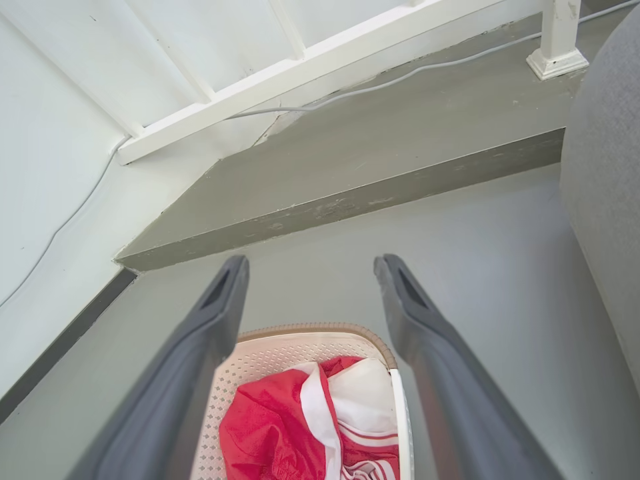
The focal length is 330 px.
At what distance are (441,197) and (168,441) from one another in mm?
585

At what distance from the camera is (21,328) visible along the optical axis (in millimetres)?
691

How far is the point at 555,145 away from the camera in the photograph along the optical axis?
0.50 metres

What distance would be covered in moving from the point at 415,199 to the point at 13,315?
2.961ft

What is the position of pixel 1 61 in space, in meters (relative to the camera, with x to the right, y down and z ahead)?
(-0.547, -0.309, 0.495)

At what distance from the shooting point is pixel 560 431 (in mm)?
347

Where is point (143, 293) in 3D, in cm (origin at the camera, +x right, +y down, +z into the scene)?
(-43.9, 13.2, 77.7)

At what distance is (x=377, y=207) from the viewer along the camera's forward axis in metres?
0.61

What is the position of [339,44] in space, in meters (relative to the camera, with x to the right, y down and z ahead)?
(0.032, -0.313, 0.511)

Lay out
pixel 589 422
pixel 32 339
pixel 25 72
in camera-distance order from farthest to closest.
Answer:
1. pixel 32 339
2. pixel 25 72
3. pixel 589 422

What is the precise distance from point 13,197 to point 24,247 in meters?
0.11

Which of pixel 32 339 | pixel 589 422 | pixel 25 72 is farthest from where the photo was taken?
pixel 32 339

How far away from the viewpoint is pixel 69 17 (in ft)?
1.74

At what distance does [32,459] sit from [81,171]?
0.63m

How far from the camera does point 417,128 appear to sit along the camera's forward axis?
599 mm

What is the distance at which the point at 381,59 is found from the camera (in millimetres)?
748

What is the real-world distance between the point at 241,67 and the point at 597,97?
0.73 meters

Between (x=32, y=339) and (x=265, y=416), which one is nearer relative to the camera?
(x=265, y=416)

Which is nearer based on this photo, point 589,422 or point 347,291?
point 589,422

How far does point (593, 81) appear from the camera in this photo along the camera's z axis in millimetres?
279

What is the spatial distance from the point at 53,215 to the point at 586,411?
934 mm

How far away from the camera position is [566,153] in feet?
1.16

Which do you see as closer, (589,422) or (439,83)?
(589,422)
